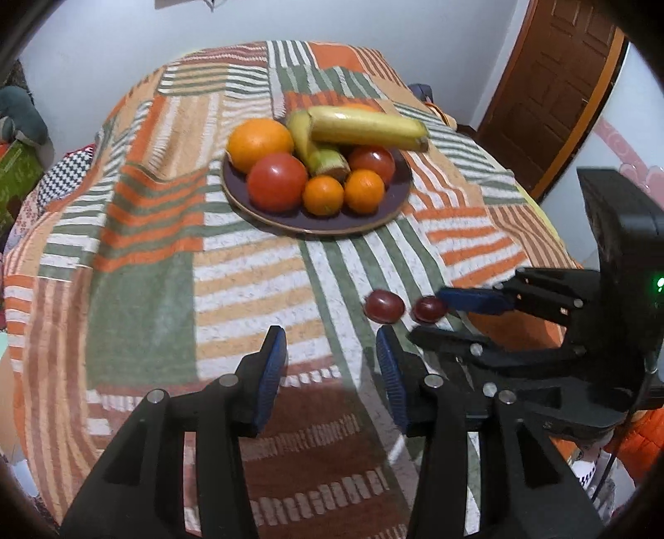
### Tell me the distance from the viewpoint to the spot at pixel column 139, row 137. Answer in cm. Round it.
That's 20 cm.

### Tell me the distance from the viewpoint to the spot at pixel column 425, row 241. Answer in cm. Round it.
21 cm.

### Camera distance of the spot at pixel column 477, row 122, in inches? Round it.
That's 67 in.

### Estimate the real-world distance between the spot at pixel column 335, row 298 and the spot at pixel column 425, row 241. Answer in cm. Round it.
Approximately 10 cm.

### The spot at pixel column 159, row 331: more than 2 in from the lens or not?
yes

